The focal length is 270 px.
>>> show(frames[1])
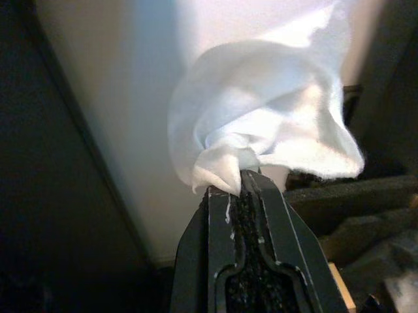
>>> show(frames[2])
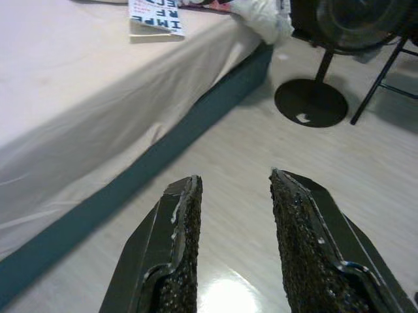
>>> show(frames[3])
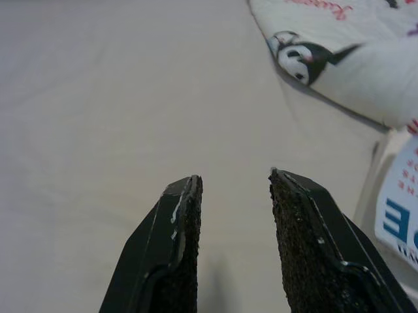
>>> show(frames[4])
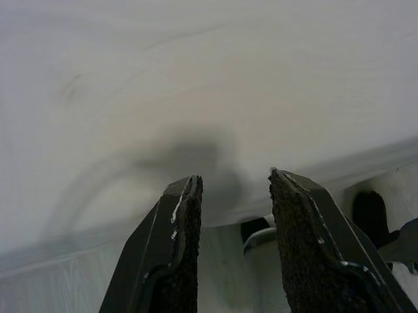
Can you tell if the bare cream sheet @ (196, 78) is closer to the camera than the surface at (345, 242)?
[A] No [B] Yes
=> [A]
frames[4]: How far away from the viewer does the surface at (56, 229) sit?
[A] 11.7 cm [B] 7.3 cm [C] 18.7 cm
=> [C]
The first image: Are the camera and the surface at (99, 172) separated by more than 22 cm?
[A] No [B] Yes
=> [B]
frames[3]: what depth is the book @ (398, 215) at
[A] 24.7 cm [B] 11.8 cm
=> [A]
